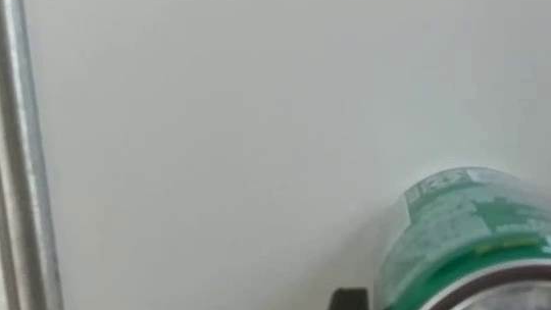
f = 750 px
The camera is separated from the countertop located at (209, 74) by 9.1 inches.
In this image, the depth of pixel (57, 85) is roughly 9.3 inches.
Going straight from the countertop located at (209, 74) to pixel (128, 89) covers 0.9 inches.
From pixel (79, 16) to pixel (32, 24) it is 0.5 inches.
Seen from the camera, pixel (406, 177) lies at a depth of 8.9 inches.
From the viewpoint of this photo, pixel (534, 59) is 8.5 inches away.
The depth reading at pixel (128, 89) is 9.2 inches.
